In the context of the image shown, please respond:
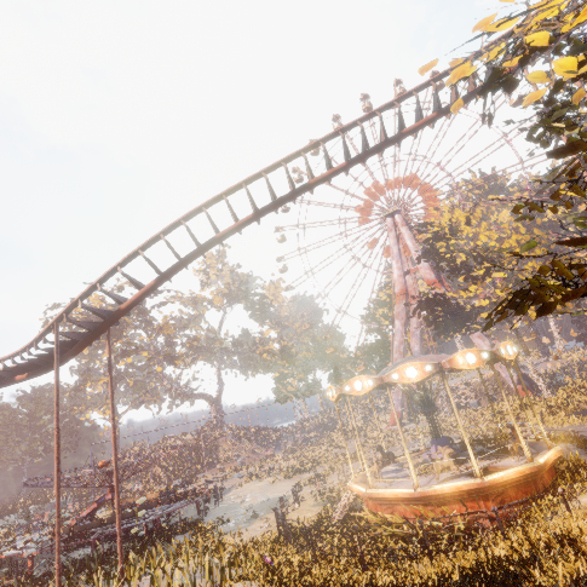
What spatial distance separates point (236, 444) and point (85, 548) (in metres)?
34.0

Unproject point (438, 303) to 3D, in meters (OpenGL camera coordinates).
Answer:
(12.78, -0.71, -34.62)

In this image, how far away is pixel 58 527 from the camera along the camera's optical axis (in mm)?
12973

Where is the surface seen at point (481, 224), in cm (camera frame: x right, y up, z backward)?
(1666, 627, -3445)

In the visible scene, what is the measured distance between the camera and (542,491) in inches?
517

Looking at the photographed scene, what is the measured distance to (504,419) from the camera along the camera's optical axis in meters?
31.5

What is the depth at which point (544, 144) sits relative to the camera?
12.1ft

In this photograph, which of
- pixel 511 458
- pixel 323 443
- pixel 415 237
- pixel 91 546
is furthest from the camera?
pixel 415 237

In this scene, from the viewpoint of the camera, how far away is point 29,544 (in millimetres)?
22534

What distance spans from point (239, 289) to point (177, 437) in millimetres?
25294

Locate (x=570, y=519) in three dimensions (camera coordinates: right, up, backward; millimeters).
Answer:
(6281, -5085, -9353)

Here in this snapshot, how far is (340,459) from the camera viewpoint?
31.5 metres

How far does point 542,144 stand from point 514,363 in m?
13.5

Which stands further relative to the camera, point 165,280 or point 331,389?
point 331,389

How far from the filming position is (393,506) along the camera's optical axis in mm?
13891

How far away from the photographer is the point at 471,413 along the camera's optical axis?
139ft

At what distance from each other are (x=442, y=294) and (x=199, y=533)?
2709cm

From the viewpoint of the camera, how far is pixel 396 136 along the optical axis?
16.0 meters

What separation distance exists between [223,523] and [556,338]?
75792 mm

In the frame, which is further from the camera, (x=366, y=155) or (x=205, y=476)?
(x=205, y=476)

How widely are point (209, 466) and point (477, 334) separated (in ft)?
121

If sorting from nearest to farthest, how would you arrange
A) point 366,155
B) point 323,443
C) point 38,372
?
point 366,155
point 38,372
point 323,443

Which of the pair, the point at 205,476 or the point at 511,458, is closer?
the point at 511,458
